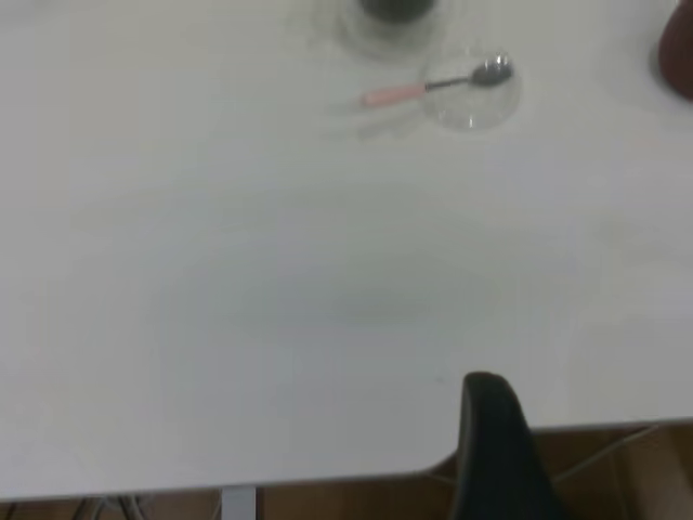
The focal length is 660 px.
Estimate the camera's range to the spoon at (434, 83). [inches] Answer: 22.4
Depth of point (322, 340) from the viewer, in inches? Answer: 19.0
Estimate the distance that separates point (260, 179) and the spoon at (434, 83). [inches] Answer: 6.7
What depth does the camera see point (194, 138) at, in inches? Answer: 22.1
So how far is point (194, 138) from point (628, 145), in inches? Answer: 14.0
